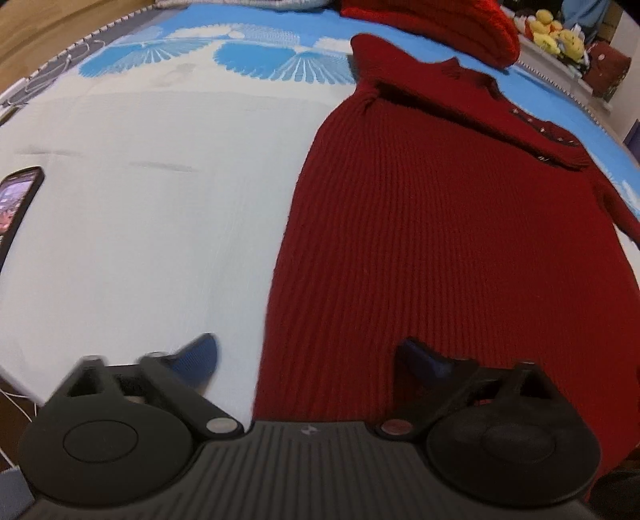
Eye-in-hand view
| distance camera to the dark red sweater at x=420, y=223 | 18.5 cm. |
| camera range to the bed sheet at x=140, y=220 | 18.2 cm. |
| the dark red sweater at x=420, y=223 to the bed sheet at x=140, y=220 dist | 19.1 cm. |
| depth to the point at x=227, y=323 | 15.6 cm. |
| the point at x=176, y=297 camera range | 15.9 cm. |
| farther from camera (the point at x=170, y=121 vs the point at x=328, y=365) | The point at x=170, y=121. |
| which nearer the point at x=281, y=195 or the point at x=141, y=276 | The point at x=141, y=276. |
